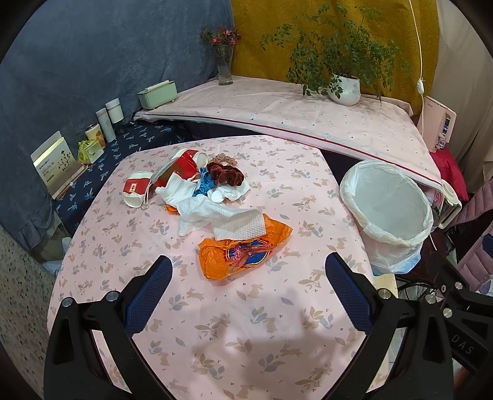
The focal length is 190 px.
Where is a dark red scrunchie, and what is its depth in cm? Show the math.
Pixel: (223, 174)
Edges: (208, 171), (243, 179)
Span in pixels = √((243 − 208)² + (179 − 171)²) = 36 px
Physical span ≈ 6.7 cm
Distance = focal length × physical span / span in pixels = 190 × 6.7 / 36 = 35.4 cm
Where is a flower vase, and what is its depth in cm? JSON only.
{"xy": [225, 50], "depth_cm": 90.4}
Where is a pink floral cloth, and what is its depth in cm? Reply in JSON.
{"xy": [271, 331], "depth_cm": 20.8}
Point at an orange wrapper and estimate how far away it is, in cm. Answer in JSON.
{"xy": [221, 258], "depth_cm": 28.2}
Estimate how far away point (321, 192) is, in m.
0.376
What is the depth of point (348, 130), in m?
0.514
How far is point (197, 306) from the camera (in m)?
0.240
